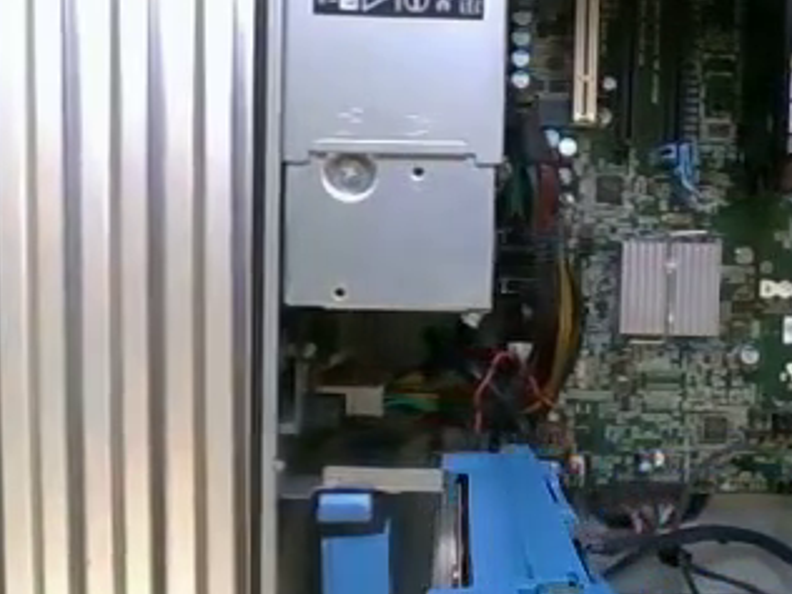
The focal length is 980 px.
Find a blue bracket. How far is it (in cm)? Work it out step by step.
Location: (354, 517)
Opposite edges: (322, 553), (389, 553)
Size in pixels = 389 - 322 = 67 px
True size: about 2.2 cm
Distance from the camera = focal length * true size / size in pixels = 980 * 2.2 / 67 = 32.2 cm
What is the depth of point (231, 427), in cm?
30.2
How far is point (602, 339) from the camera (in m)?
0.45
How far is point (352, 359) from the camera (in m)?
0.38
